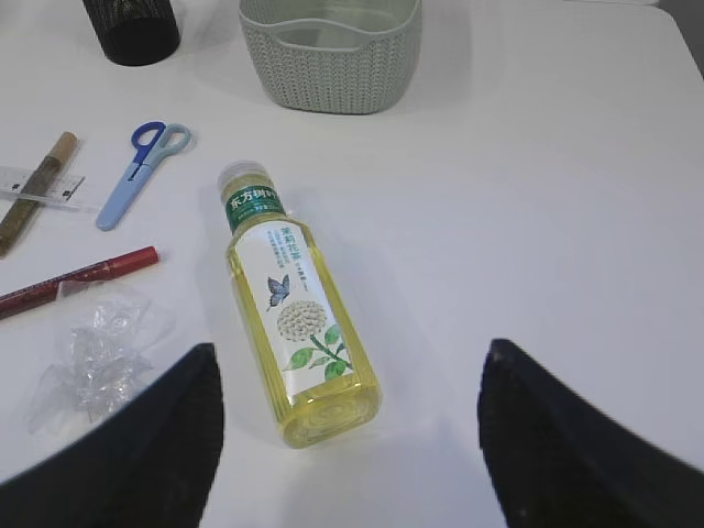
Query: which is deeper the surface at x=314, y=438 or the surface at x=329, y=244
Result: The surface at x=329, y=244
Query: Tell me the distance between the surface at x=314, y=438 and the surface at x=461, y=326. [cm]
Result: 13 centimetres
Query: Next, the distance between the surface at x=174, y=185 and the surface at x=442, y=179. [cm]
Result: 23 centimetres
Query: What's the camera's distance to the surface at x=461, y=326 in cm?
Result: 37 centimetres
Query: If I'm looking through this camera, how far away is the surface at x=580, y=403 in cm?
Result: 9 centimetres
Query: As seen in the photo, which lies farther from the camera: the surface at x=482, y=46 or the surface at x=442, y=179?
Result: The surface at x=482, y=46
Query: Can you tell how far the surface at x=174, y=185 is from the camera in cm?
Result: 45 centimetres
Query: The surface at x=580, y=403 to the surface at x=482, y=46, how far in cm?
Result: 54 centimetres
